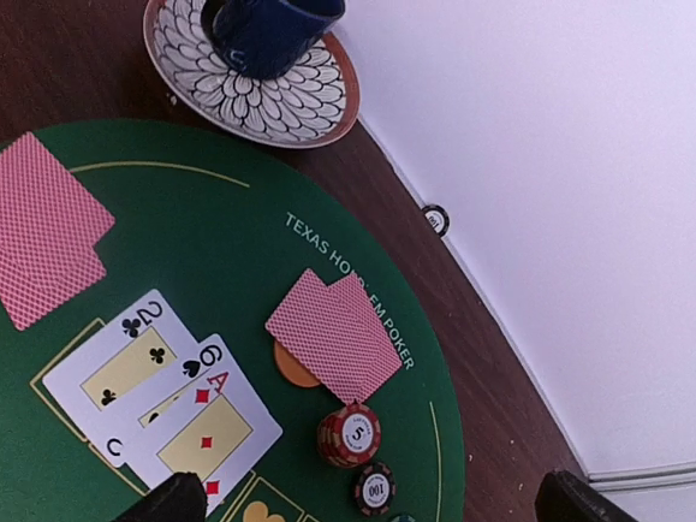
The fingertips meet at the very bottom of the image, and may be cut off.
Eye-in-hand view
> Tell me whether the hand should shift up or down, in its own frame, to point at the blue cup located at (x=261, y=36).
up
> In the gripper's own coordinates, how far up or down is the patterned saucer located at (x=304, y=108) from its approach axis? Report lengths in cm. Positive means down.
-9.6
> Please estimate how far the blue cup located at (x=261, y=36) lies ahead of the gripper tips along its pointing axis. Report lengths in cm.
25.0
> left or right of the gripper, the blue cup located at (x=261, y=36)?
left
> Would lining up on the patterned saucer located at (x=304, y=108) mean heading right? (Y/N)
N
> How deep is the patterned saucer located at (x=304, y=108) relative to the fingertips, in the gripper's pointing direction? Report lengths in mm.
309
